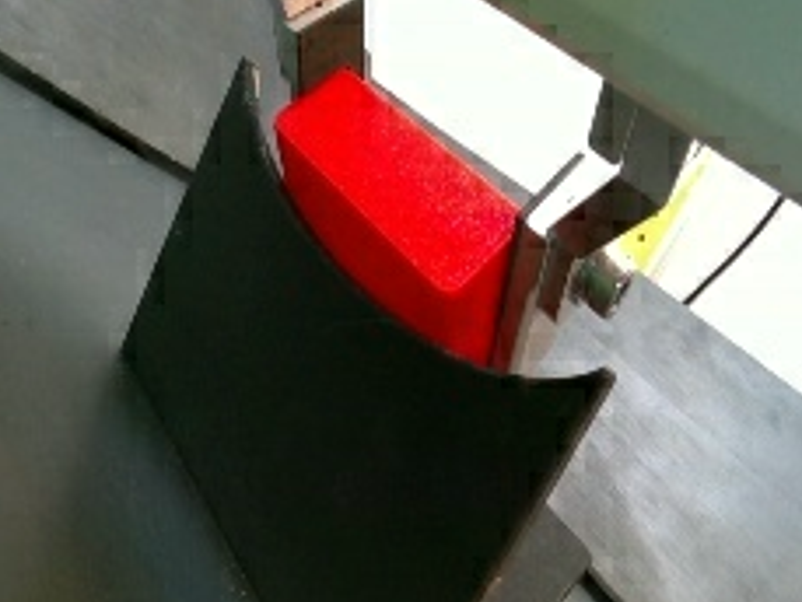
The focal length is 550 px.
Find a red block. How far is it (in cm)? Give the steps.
Location: (418, 232)
Edges: (280, 114), (498, 296)
Apparent size = √((498 − 280)² + (296 − 114)²) = 284 px
Actual size ≈ 8.5 cm
Depth = focal length × actual size / apparent size = 550 × 8.5 / 284 = 16.5 cm
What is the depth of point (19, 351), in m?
0.133
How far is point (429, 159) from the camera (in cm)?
16.9
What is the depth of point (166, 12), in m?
0.378
